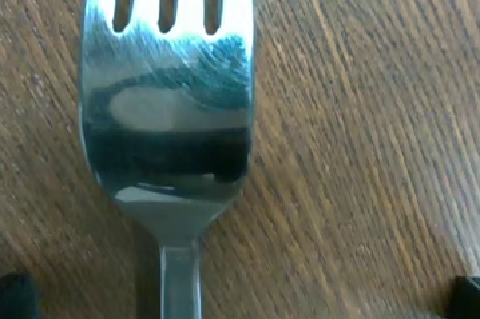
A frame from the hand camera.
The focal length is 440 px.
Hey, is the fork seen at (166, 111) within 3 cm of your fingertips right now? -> No
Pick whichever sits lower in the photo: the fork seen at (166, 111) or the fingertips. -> The fingertips
